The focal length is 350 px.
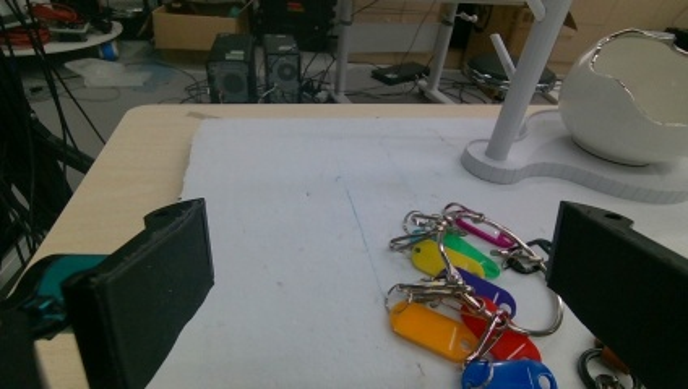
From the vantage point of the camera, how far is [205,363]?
17.2 centimetres

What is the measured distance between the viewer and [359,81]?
2.36 meters

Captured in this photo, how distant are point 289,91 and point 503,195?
1492mm

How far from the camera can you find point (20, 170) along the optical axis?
0.89 m

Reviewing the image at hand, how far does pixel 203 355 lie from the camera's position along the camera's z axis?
176mm

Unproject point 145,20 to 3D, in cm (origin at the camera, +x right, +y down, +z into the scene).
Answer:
(-145.0, -127.2, 254.4)

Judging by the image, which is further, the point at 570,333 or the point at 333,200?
the point at 333,200

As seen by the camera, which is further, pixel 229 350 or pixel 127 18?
pixel 127 18

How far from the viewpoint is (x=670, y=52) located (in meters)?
0.35

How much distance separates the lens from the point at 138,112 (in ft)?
1.32

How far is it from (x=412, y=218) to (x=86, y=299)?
0.23m

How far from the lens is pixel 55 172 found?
0.96 meters

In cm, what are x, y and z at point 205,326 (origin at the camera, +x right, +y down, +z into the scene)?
(-7.4, 7.1, 18.8)

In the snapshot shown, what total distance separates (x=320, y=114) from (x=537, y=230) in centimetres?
28.0

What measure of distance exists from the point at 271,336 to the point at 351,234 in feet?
0.30

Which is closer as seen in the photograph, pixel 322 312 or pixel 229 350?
pixel 229 350

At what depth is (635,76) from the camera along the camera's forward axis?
0.36m

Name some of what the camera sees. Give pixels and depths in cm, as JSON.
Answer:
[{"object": "white egg-shaped bowl", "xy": [623, 98], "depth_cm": 29.8}, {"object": "upright pole", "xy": [520, 89], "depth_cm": 29.2}]
